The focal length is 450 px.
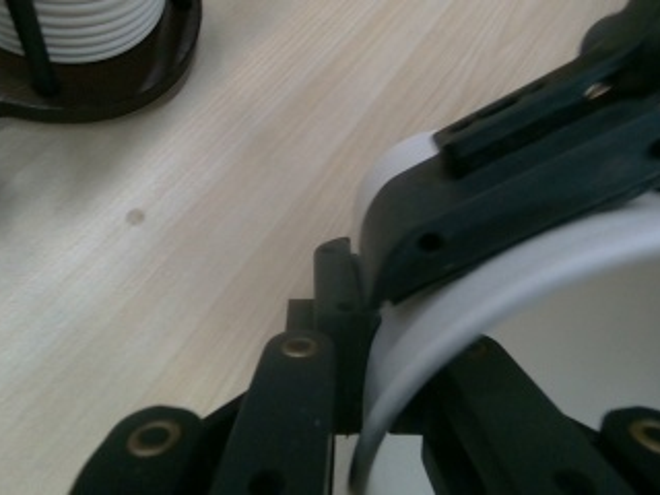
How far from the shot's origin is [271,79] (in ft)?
0.651

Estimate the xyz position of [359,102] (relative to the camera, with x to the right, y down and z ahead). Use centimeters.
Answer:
(1.4, -7.0, 21.6)

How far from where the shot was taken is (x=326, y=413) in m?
0.057

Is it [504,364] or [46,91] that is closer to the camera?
[504,364]

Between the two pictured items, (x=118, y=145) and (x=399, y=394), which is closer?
(x=399, y=394)

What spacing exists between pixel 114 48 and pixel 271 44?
2.83 inches

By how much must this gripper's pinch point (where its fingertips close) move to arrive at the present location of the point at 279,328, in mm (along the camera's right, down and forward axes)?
(-26, 25, 60)

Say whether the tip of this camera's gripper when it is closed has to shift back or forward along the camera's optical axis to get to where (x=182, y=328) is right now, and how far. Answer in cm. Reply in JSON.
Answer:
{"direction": "forward", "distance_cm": 4.6}

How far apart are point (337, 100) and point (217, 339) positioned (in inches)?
4.81

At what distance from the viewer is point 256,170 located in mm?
185

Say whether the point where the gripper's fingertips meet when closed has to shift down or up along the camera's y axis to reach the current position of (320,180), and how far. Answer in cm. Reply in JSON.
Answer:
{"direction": "up", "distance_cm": 3.6}

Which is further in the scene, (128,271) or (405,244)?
(128,271)

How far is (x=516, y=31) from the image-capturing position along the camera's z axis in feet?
0.914

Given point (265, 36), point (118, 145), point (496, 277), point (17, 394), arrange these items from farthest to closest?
point (265, 36)
point (118, 145)
point (17, 394)
point (496, 277)

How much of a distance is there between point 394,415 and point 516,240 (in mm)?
32

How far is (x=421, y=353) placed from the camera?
6.7cm

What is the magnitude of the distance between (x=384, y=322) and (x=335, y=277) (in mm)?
17

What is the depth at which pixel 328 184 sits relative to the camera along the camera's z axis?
0.198 m

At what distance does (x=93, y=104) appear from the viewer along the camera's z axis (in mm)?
154

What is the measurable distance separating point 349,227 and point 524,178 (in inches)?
4.98

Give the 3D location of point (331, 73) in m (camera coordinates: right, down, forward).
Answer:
(0.000, -0.083, 0.213)

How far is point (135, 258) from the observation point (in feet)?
0.518

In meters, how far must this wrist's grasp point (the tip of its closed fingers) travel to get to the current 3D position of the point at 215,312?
0.074

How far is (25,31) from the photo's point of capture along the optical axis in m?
0.121

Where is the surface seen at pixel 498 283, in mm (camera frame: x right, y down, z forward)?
(24, 5, 64)

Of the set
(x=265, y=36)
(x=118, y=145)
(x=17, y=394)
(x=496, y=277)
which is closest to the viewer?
(x=496, y=277)

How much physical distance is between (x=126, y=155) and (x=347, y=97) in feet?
0.343
